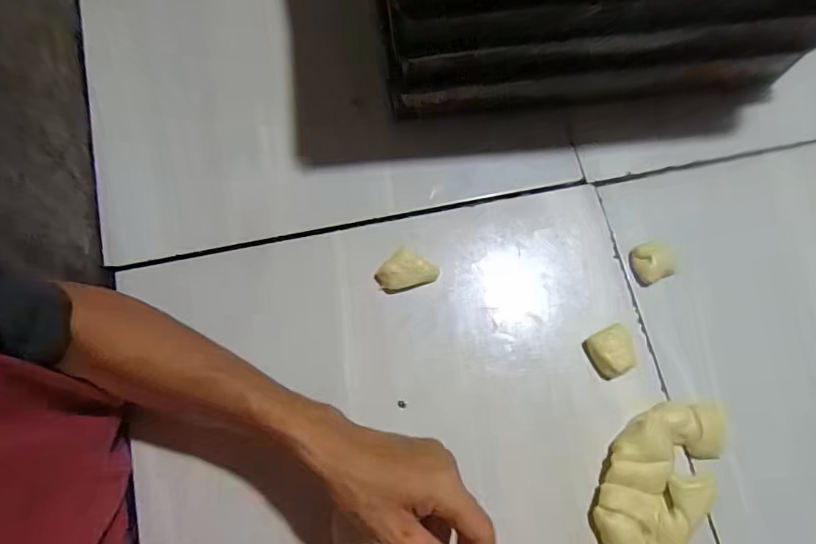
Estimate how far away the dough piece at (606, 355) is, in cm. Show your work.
Edges: (600, 329), (623, 375)
Real size: about 4.9 cm
Size in the image = sqrt((623 - 600)^2 + (375 - 329)^2) = 51 px
Focal length: about 480 px
Depth = focal length * real size / size in the image = 480 * 4.9 / 51 = 46.1 cm
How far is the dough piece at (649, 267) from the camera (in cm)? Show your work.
Edges: (631, 270), (672, 253)
Real size: about 4.5 cm
Size in the image = sqrt((672 - 631)^2 + (270 - 253)^2) = 44 px
Depth = focal length * real size / size in the image = 480 * 4.5 / 44 = 49.1 cm
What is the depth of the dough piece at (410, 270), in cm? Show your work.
Edges: (375, 281), (435, 265)
Real size: about 6.1 cm
Size in the image = sqrt((435 - 375)^2 + (281 - 265)^2) = 62 px
Depth = focal length * real size / size in the image = 480 * 6.1 / 62 = 47.2 cm
